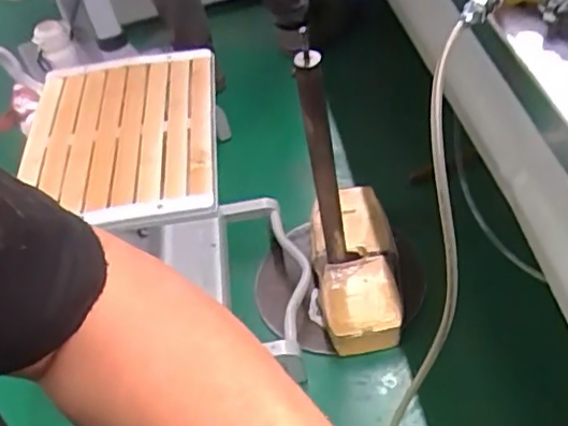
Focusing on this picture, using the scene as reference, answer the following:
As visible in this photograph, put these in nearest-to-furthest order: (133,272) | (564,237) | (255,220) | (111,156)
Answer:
(133,272) → (564,237) → (111,156) → (255,220)

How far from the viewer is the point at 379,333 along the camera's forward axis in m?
1.121

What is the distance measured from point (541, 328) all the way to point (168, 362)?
97.9 cm

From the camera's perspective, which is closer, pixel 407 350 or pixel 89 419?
pixel 89 419

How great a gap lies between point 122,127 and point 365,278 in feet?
1.658

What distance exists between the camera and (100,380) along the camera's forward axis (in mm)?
306

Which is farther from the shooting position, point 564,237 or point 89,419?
point 564,237

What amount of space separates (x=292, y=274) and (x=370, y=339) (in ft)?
0.927

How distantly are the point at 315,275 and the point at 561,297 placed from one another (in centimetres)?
44.6

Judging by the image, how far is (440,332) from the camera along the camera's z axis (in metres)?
0.602

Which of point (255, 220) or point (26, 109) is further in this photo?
point (255, 220)

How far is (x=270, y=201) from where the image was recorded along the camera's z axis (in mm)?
1322

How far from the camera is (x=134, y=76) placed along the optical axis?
1.103 m

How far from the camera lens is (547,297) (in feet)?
3.718

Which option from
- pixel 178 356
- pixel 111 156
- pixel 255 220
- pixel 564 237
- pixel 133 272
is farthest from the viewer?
pixel 255 220

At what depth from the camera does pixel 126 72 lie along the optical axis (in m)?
1.119

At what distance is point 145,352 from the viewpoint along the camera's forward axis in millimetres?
300

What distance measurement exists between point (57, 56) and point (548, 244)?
113.7 centimetres

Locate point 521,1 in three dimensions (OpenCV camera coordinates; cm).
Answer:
(20.7, -18.5, 54.1)

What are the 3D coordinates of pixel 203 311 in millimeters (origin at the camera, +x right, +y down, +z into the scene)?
(-40, 50, 325)

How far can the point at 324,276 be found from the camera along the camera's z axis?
3.958ft

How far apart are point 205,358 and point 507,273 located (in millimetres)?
1012

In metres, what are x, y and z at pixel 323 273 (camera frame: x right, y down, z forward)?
(0.076, 0.114, 1.206)
